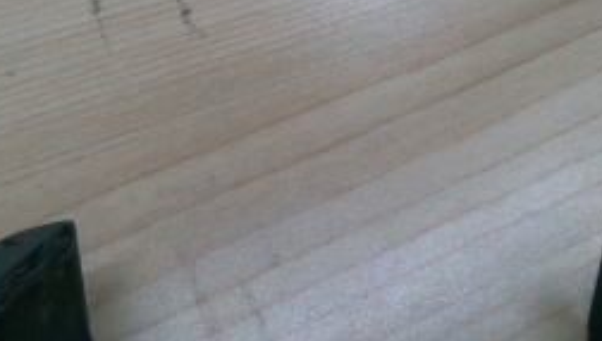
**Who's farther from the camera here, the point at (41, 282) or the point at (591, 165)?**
the point at (591, 165)

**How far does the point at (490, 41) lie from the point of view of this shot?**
0.132 meters

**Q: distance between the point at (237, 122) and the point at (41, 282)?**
0.059 meters

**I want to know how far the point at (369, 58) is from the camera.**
0.128 meters

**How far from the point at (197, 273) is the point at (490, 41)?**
0.090 meters

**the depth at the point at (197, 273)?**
0.099 meters

